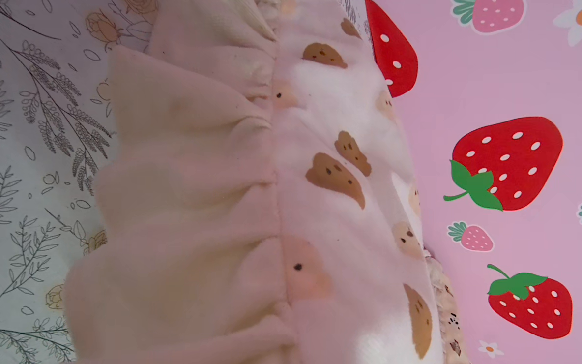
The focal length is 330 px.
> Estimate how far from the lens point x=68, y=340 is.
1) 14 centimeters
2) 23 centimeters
2) 23 centimeters
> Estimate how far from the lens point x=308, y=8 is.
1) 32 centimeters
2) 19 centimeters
1) 32 centimeters
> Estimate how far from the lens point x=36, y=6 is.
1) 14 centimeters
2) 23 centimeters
2) 23 centimeters
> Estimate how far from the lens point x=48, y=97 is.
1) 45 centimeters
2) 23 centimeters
2) 23 centimeters
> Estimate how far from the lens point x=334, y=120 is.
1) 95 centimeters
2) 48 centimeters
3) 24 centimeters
3) 24 centimeters
